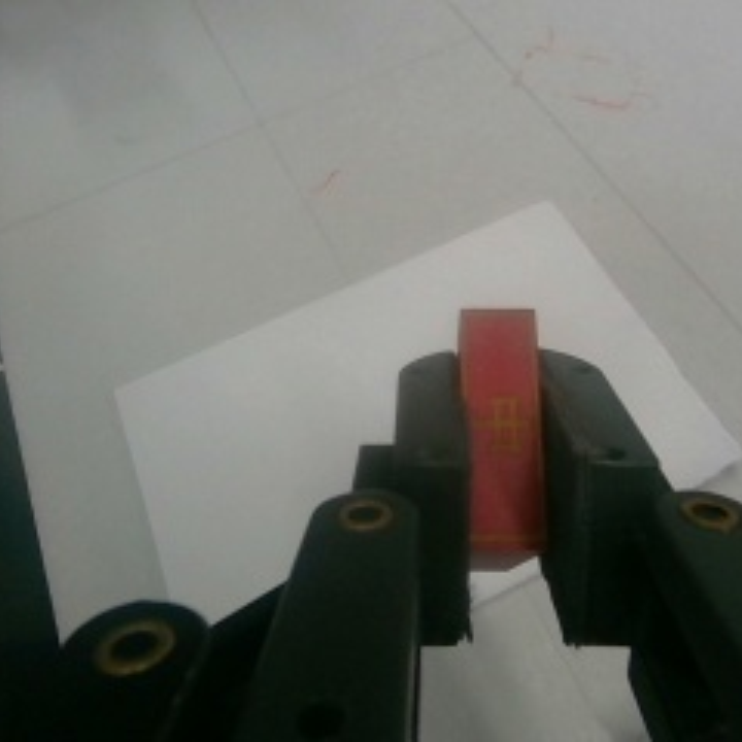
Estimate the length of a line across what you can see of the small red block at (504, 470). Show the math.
Actual span ≈ 3.7 cm
Endpoints: (497, 312), (509, 568)
Span in the image = √((509 − 497)² + (568 − 312)²) = 256 px
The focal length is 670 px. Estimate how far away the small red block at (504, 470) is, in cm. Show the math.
Depth = focal length × actual span ÷ span in the image = 670 × 3.7 ÷ 256 = 9.7 cm
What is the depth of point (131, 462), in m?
0.188
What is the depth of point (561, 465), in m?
0.082
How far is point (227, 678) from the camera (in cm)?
6.2
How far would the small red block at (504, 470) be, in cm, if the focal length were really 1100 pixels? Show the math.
Depth = focal length × actual span ÷ span in the image = 1100 × 3.7 ÷ 256 = 15.9 cm
